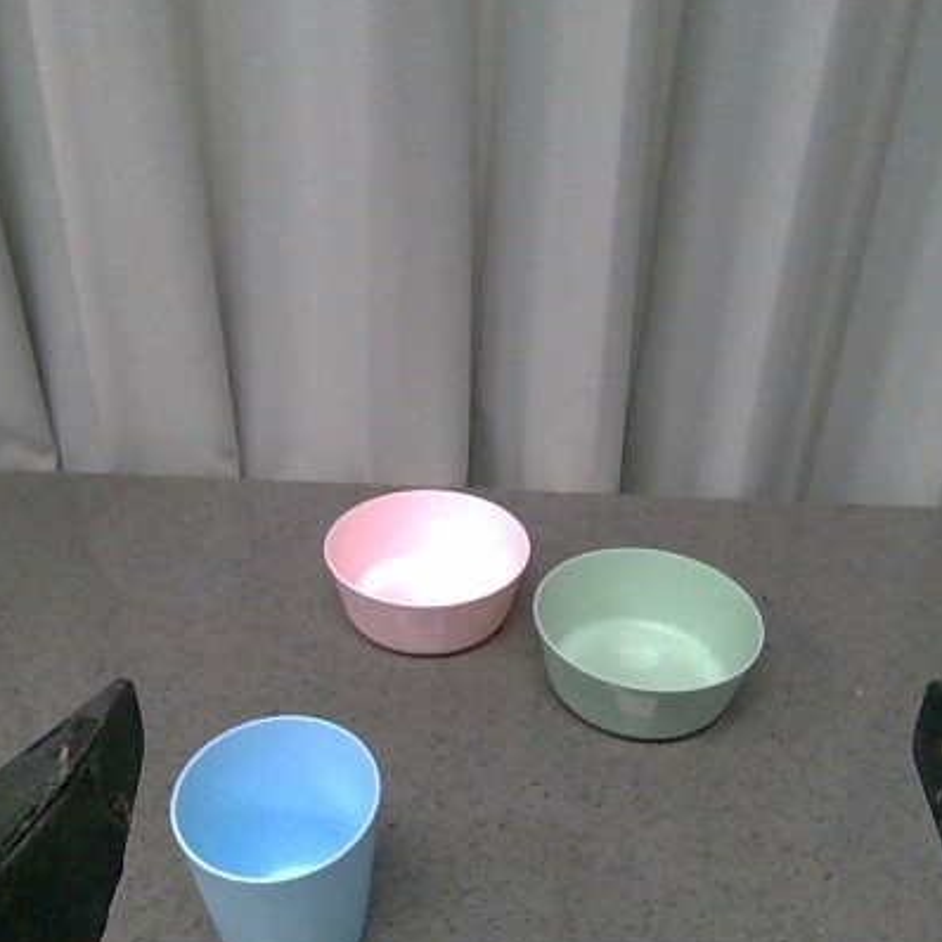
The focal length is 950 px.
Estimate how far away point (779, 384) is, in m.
0.663
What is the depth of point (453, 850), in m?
0.422
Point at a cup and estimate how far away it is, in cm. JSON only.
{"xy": [275, 801], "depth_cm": 39.4}
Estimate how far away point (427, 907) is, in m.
0.397
